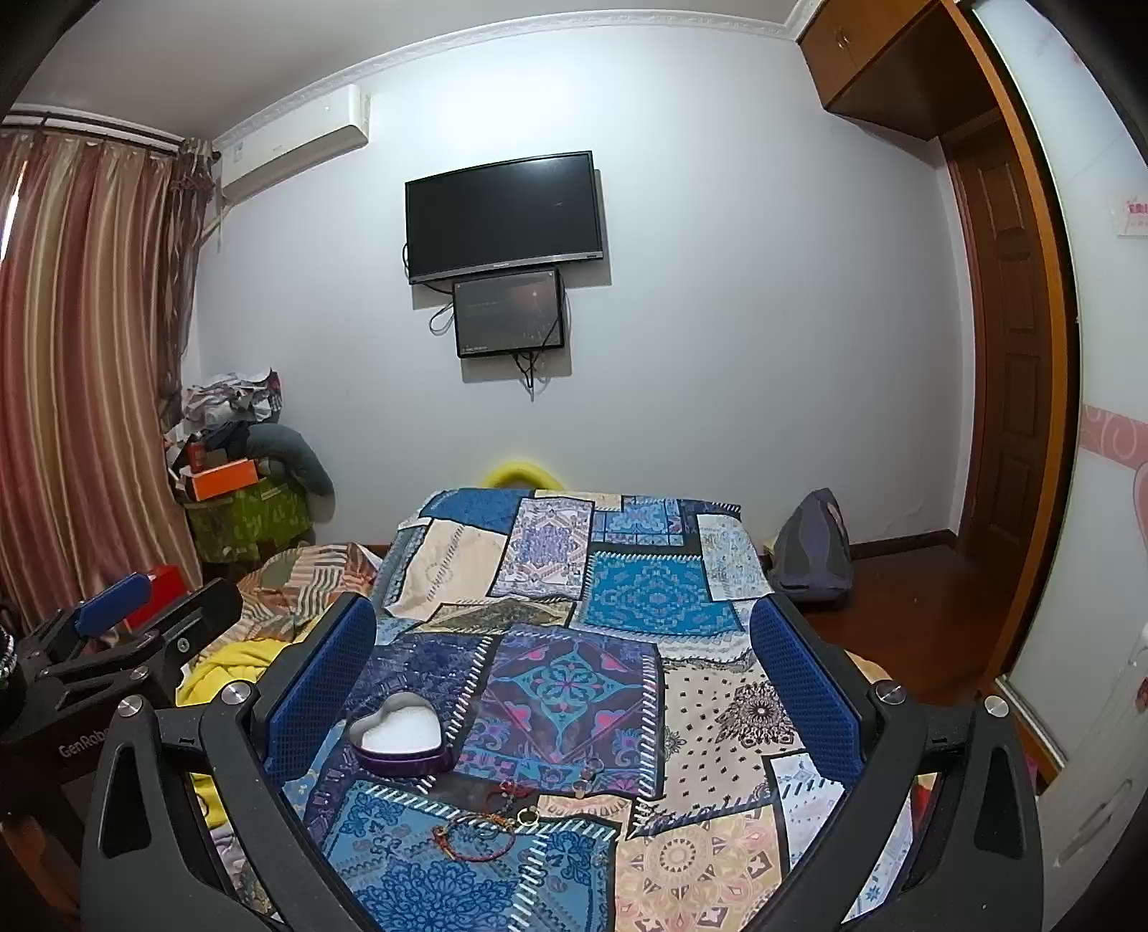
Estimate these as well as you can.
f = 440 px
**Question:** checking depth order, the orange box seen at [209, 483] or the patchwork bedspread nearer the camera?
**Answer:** The patchwork bedspread.

